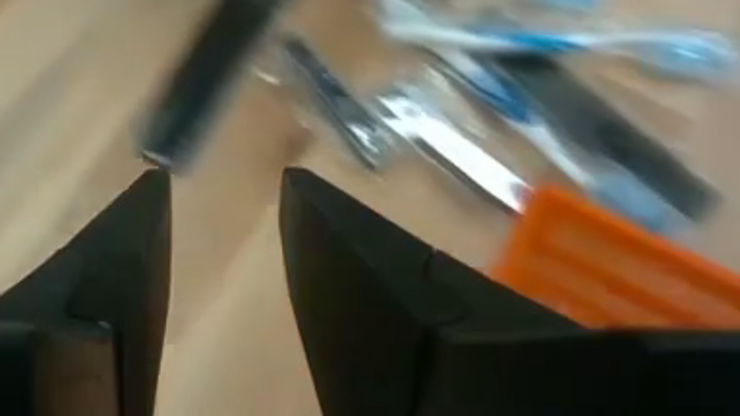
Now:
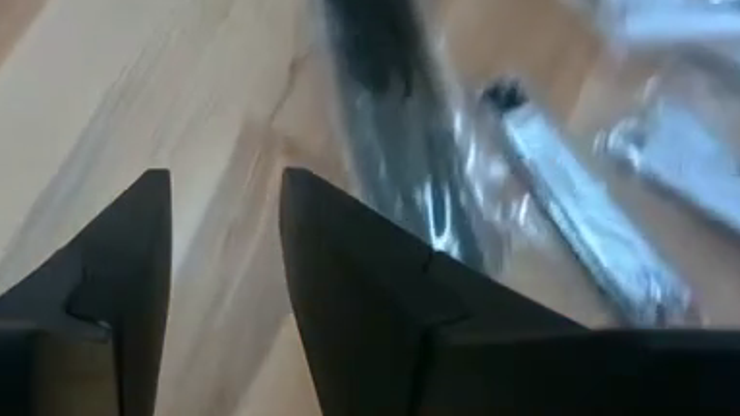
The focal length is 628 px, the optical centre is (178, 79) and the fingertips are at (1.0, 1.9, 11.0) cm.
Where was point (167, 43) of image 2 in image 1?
[123, 8]
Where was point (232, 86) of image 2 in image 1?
[161, 38]
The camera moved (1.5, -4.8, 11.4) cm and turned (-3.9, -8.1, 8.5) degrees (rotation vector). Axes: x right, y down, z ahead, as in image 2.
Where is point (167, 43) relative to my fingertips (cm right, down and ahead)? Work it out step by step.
Same point in image 1: (123, 8)
Lens distortion: small
Without the rotation = (123, 8) rotated by (3.9, 8.1, -8.5) degrees = (198, -33)
Parallax in y = -33 - 43 = -76 px
Pixels from centre = -33 - 79 = -112 px
Depth = (focal length * move down - pixels from centre * move ahead) / parallax = (628 * (-4.8) - (-112) * 11.4) / (-76) = (-3014.4 - (-1276.8)) / (-76) = -1737.6 / (-76) = 22.9 cm
Right of the camera = (x - centre x) * depth / focal length = (167 - 178) * 22.9 / 628 = -0.4 cm
Down from the camera = (y - centre y) * depth / focal length = (43 - 79) * 22.9 / 628 = -1.3 cm
From the fingertips = (right, down, depth) - fingertips = (-0.4, -1.3, 22.9) - (1.0, 1.9, 11.0) = (-1.4, -3.2, 11.9) cm
Between the fingers? no
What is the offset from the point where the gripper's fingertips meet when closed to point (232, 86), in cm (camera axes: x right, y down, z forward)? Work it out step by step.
Same point in image 1: (161, 38)
Lens distortion: small
Without the rotation = (161, 38) rotated by (3.9, 8.1, -8.5) degrees = (241, -9)
Parallax in y = -9 - 86 = -95 px
Pixels from centre = -9 - 79 = -88 px
Depth = (focal length * move down - pixels from centre * move ahead) / parallax = (628 * (-4.8) - (-88) * 11.4) / (-95) = (-3014.4 - (-1003.2)) / (-95) = -2011.2 / (-95) = 21.2 cm
Right of the camera = (x - centre x) * depth / focal length = (232 - 178) * 21.2 / 628 = 1.8 cm
Down from the camera = (y - centre y) * depth / focal length = (86 - 79) * 21.2 / 628 = 0.2 cm
From the fingertips = (right, down, depth) - fingertips = (1.8, 0.2, 21.2) - (1.0, 1.9, 11.0) = (0.8, -1.7, 10.2) cm
Between the fingers? no
